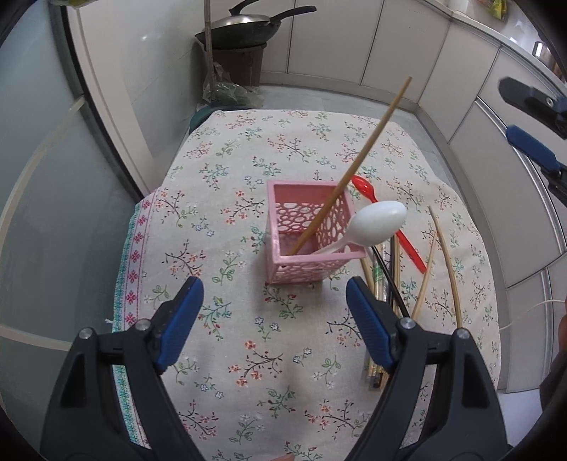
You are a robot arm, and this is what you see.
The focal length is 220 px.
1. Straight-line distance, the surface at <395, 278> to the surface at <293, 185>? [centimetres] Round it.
Close to 19 cm.
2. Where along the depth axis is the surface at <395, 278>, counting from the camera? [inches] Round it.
That's 10 in.
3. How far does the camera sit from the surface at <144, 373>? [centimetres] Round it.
Its depth is about 5 cm.
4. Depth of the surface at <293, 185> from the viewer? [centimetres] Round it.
About 19 cm from the camera.
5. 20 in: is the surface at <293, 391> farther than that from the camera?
No.
